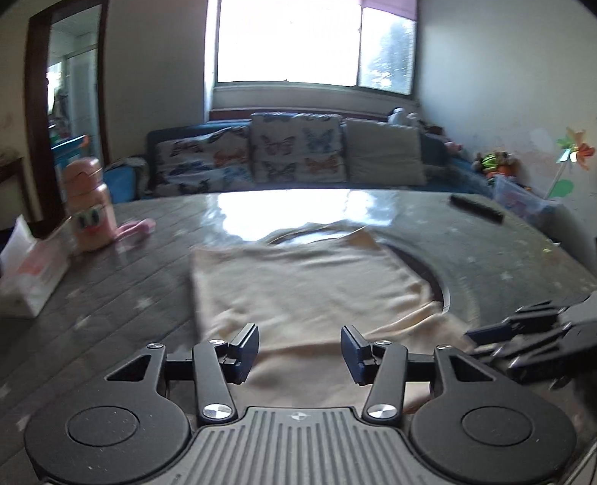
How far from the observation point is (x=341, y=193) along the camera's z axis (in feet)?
2.17

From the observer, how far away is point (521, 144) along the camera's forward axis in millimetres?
1448

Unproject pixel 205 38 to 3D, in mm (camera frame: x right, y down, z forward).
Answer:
(-650, -1442, 1522)

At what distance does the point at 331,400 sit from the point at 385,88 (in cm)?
314.1

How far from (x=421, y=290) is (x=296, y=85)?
257.6 centimetres

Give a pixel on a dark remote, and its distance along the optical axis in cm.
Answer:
(477, 208), 63.8 cm

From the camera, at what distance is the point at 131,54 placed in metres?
1.42

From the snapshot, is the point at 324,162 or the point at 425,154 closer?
the point at 324,162

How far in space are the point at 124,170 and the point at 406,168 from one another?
1876mm

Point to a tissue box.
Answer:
(30, 274)

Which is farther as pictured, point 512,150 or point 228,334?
point 512,150

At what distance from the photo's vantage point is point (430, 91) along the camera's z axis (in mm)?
2383

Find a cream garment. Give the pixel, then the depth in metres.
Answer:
(298, 280), 0.356 metres

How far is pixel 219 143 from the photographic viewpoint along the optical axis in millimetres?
1683

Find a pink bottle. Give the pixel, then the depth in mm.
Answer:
[91, 206], 364 mm

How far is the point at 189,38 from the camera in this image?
4.885ft

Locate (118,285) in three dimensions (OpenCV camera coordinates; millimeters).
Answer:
(-244, 54, 324)

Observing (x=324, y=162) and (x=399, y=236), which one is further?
(x=324, y=162)

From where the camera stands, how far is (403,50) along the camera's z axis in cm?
243.1

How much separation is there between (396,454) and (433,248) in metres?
0.46

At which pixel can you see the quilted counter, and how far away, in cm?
(119,295), 30.5 cm

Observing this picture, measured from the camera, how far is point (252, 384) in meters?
0.20
